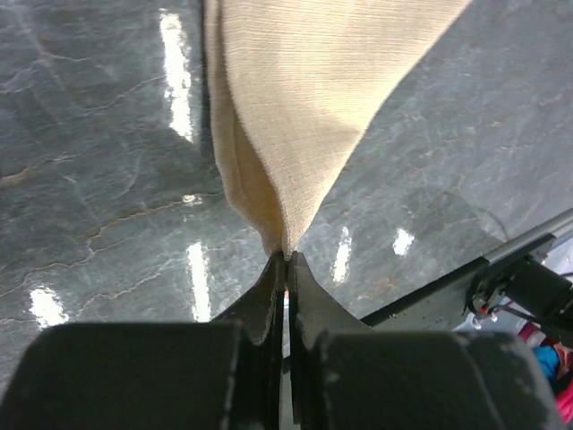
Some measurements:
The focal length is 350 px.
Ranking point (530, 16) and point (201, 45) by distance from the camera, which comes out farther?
Point (530, 16).
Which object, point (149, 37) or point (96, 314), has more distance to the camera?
Point (96, 314).
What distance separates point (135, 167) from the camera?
133 mm.
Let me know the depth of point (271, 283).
106 mm.
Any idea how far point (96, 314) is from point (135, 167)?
74 mm.
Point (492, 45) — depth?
214 mm.
